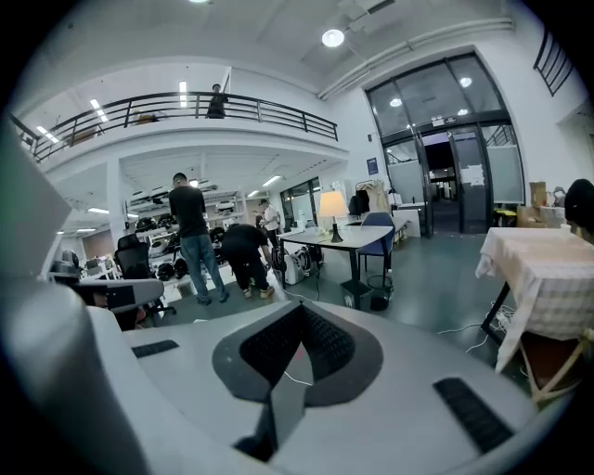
1. Please tell me the depth of the lamp at 333,209 as seen from the camera.
0.91 metres
2. Checking: how far is the spot at 382,313 from my camera right now?
1.06 metres
3. how far apart the spot at 406,147 and the lamp at 333,209
3.68 metres
4. What distance separates the spot at 399,254 from the camera?
2.13 metres
5. Please report the distance between the lens and the spot at 427,250.
2.02 metres
